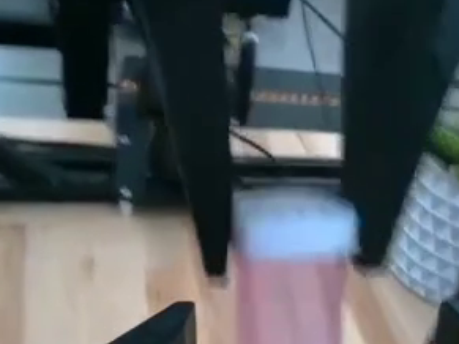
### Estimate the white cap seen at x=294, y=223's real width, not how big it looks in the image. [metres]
0.023

